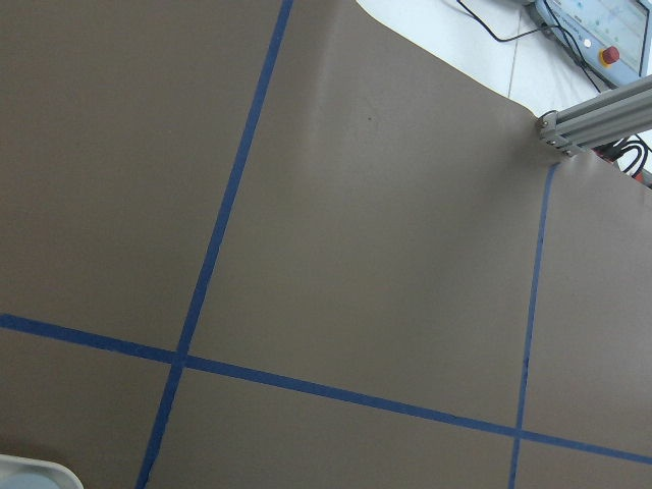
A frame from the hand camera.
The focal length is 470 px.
What's the z-distance of point (221, 207) from the camera? Reply in plain English.
Depth: 42.5 centimeters.
Order point (535, 387) and point (319, 358) by distance to the camera: which is closest? Reply in plain English.
It's point (319, 358).
How long would a straight line from point (535, 387) to point (13, 322) be? Reply in plain English.
Somewhere around 54.7 centimeters.
How far into the scene is point (13, 322), counting from the camera? Reply in plain English.
Close to 34.4 centimeters.
Depth-wise, point (517, 25) or point (553, 169): which comes first? Reply in plain English.
The closer one is point (553, 169).
For this image, determine the depth of point (1, 267). Reply in plain English.
Roughly 34.4 centimeters.
